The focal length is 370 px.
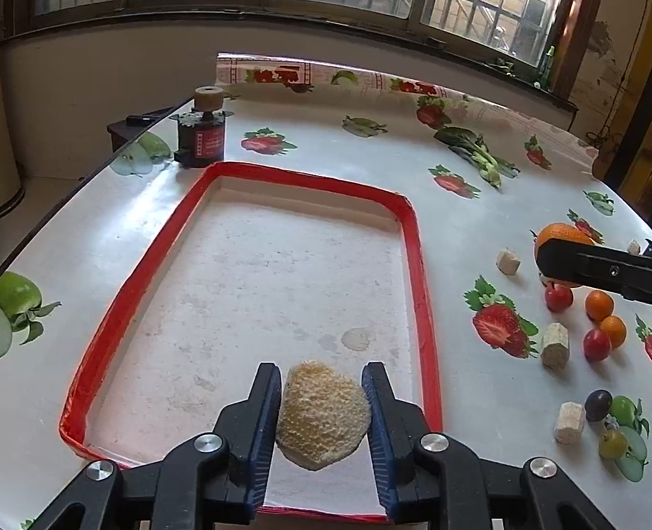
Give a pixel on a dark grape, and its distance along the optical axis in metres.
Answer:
[598,403], 0.222 metres

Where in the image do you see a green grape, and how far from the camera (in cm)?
(613,443), 19.4 cm

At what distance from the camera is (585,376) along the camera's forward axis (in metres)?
0.267

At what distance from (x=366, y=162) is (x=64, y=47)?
5.499 ft

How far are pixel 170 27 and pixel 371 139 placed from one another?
1.196 meters

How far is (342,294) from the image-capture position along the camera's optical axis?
287mm

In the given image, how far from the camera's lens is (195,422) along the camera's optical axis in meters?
0.187

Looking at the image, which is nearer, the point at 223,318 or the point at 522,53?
the point at 223,318

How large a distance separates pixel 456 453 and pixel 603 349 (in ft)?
1.012

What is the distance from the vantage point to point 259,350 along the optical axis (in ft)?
0.768

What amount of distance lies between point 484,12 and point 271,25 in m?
0.931

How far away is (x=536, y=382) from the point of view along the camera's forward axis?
254mm

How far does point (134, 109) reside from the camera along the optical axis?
1381 millimetres

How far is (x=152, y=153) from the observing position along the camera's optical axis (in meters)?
0.390

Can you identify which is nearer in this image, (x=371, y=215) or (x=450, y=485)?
(x=450, y=485)

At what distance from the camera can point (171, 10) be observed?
1172mm

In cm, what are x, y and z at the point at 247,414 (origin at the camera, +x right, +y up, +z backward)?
(-2.1, -4.0, -9.1)

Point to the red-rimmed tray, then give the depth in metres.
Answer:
(417, 245), 0.313 metres

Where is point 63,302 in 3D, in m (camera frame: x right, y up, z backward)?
(-0.200, -0.026, -0.225)

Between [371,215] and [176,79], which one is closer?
[371,215]
